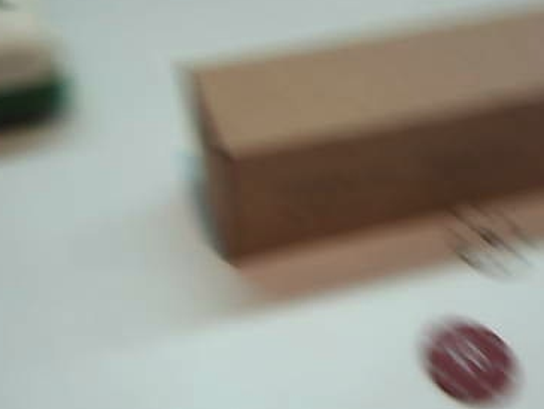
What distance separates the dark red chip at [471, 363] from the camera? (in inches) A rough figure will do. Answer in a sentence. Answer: The distance from the camera to the dark red chip at [471, 363] is 12in.
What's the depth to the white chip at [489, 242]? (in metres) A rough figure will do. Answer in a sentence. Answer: Along the camera's viewing axis, the white chip at [489, 242] is 0.34m out.
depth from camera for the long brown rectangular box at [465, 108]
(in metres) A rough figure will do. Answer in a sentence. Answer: The long brown rectangular box at [465, 108] lies at roughly 0.30m from the camera.
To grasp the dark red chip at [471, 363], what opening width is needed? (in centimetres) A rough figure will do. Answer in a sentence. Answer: The estimated width of the dark red chip at [471, 363] is 4cm.
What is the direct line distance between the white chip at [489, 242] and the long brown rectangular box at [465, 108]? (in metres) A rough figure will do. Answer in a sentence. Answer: The straight-line distance between the white chip at [489, 242] and the long brown rectangular box at [465, 108] is 0.07m.
